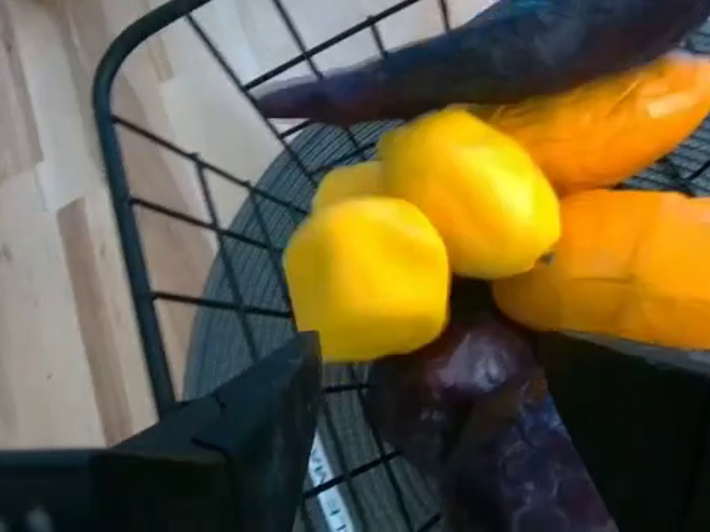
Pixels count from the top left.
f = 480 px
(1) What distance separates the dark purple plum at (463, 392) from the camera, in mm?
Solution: Approx. 154 millimetres.
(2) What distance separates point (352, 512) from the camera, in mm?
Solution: Approx. 211 millimetres.
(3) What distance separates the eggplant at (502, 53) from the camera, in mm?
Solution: Approx. 150 millimetres.
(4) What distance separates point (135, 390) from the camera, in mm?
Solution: Approx. 258 millimetres.
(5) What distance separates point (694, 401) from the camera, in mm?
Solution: Approx. 59 millimetres.
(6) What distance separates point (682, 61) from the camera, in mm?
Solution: Approx. 161 millimetres.
